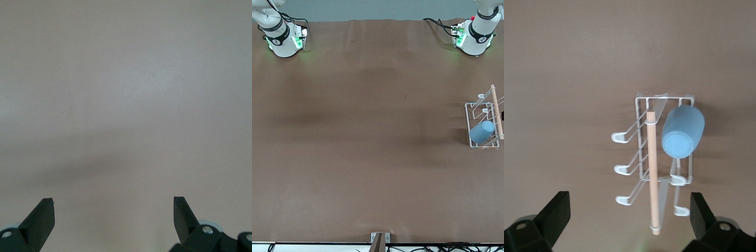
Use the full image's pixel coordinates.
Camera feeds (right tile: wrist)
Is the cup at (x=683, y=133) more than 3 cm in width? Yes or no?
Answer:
yes
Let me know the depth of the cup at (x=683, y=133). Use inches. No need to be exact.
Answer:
Its depth is about 13 in.
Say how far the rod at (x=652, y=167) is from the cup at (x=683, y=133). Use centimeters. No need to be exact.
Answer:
Best guess: 8 cm.
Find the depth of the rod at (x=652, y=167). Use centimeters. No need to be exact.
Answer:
Around 35 cm.
